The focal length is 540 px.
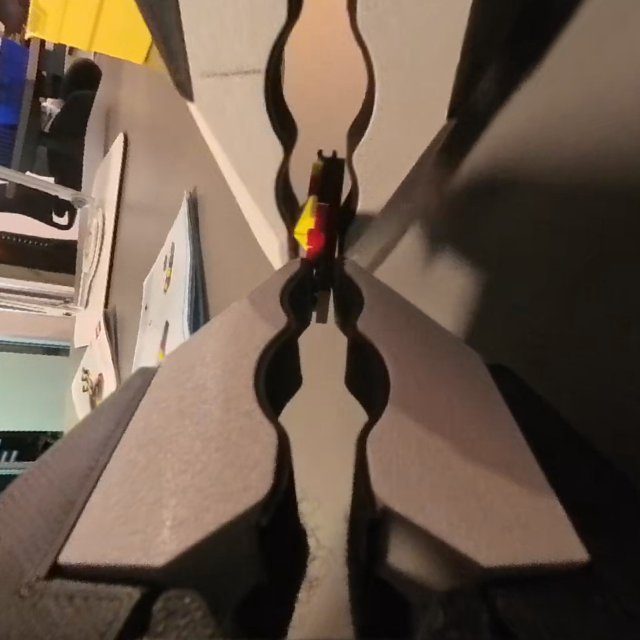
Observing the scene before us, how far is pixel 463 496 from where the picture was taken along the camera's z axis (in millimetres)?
72

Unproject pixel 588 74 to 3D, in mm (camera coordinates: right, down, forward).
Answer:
(61, -55, 120)

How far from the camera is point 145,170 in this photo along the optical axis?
480 millimetres

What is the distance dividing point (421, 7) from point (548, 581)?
0.112 meters

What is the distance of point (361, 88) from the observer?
199 millimetres

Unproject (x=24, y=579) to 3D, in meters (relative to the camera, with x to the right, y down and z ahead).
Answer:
(-0.034, 0.030, 0.063)

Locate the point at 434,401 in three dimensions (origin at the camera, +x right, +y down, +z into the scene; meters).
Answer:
(0.019, 0.013, 0.088)

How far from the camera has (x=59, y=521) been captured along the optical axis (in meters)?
0.069

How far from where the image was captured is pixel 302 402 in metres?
0.204

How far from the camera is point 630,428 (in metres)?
0.103

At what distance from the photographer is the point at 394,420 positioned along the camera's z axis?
0.279 feet

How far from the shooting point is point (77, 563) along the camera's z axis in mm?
65

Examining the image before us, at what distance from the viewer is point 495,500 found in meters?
0.072
